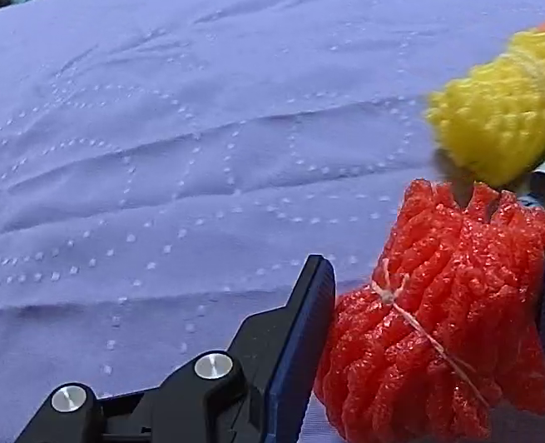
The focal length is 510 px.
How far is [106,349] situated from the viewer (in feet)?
0.603

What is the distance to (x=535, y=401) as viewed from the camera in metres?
0.113

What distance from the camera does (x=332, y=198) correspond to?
0.211 meters

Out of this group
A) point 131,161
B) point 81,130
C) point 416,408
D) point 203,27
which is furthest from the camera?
point 203,27

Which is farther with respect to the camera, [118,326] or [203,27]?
[203,27]

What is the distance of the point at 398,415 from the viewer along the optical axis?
0.102 metres

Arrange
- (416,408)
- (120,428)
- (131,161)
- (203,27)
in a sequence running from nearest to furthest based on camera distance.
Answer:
(120,428) → (416,408) → (131,161) → (203,27)

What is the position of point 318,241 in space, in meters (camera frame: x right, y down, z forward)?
(0.018, 0.008, 0.198)

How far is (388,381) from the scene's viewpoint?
10.1 centimetres

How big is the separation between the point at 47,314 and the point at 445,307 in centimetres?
16.6

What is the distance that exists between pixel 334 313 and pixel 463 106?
102 millimetres

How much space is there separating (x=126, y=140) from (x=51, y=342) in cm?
11.6

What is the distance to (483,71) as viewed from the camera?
17.8cm

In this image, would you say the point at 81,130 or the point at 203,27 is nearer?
the point at 81,130

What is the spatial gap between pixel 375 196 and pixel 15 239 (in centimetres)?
17.5

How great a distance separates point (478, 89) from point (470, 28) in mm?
131

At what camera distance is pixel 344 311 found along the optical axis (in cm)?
11.6

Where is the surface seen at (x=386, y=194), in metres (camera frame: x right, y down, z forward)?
(0.047, -0.011, 0.206)

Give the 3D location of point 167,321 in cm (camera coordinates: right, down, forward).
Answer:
(-4.0, 3.7, 18.7)

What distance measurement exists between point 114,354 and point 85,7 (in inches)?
13.24

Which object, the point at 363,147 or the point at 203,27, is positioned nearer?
the point at 363,147

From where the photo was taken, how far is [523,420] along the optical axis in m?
0.137

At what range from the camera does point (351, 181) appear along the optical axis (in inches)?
8.47
